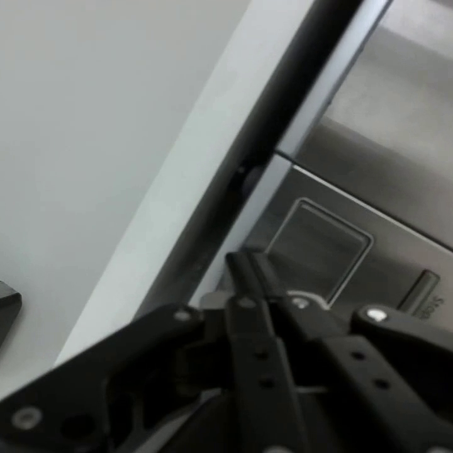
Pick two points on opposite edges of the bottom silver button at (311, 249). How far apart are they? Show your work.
Physical span ≈ 3.1 cm
Edges: (279, 229), (350, 275)
Span in the image = sqrt((350 - 279)^2 + (275 - 229)^2) = 85 px
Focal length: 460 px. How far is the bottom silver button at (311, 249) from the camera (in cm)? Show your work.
Distance from the camera = focal length * physical span / span in the image = 460 * 3.1 / 85 = 16.8 cm
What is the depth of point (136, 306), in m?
0.179
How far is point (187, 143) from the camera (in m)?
0.170
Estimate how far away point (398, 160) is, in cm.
16.3
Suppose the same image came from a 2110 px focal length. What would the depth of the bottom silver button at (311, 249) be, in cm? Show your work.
Distance from the camera = focal length * physical span / span in the image = 2110 * 3.1 / 85 = 77.0 cm
